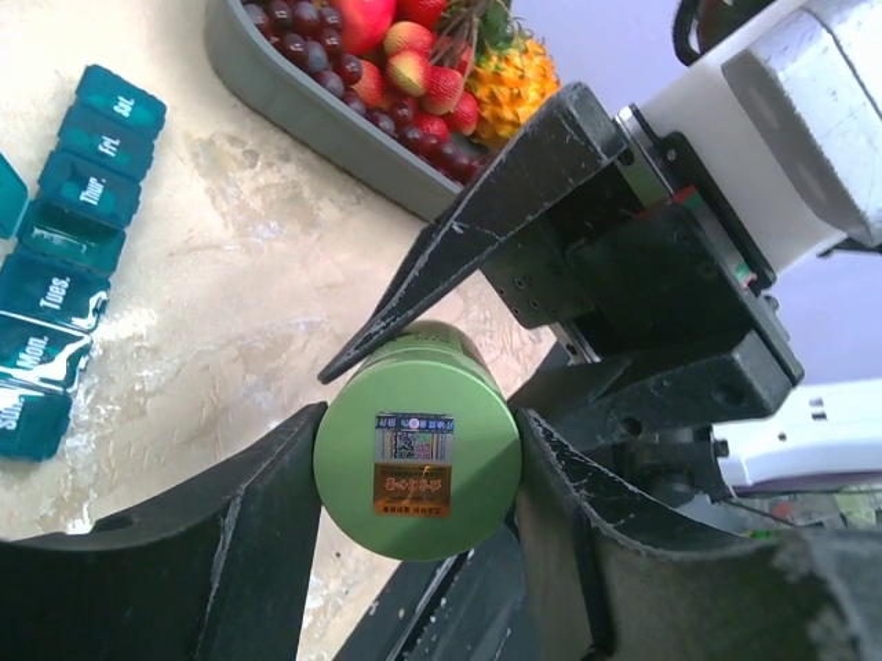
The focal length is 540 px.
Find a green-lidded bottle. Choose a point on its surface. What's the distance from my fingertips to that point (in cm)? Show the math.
Where the fingertips would meet: at (420, 423), depth ≈ 14.8 cm
Green-lidded bottle: at (418, 441), depth ≈ 12.3 cm
Ahead = object depth - fingertip depth = 12.3 - 14.8 = -2.5 cm
Right of the fingertips ≈ 0.1 cm
Down from the fingertips ≈ 0.0 cm
Total distance = sqrt(ahead^2 + right^2 + down^2) = sqrt((-2.5)^2 + 0.1^2 + 0.0^2) = 2.5 cm
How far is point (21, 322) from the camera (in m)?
0.219
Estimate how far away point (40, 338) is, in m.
0.223
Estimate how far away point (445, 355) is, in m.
0.136
